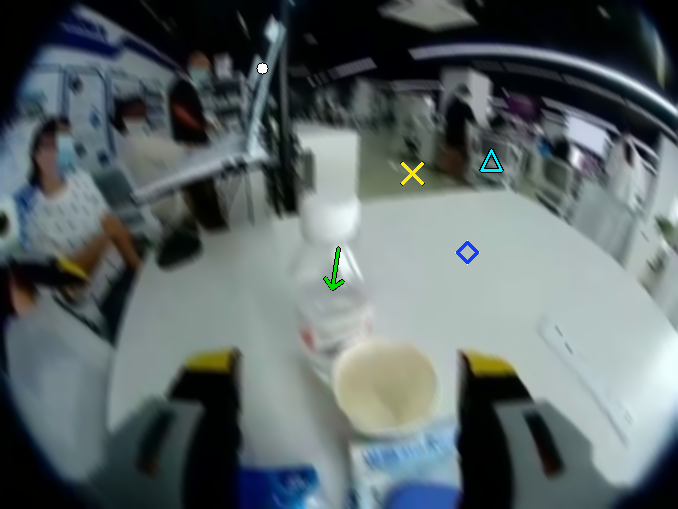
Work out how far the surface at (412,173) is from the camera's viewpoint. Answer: ~315 cm.
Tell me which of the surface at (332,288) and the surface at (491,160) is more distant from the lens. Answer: The surface at (491,160).
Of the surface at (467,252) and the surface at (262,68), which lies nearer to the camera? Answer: The surface at (262,68).
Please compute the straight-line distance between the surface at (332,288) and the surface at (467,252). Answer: ~35 cm.
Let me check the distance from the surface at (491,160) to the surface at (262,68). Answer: ~262 cm.
